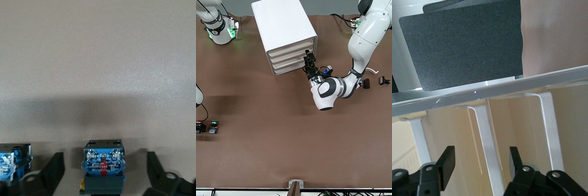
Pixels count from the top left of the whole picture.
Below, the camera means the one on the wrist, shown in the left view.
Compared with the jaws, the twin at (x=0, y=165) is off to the left.
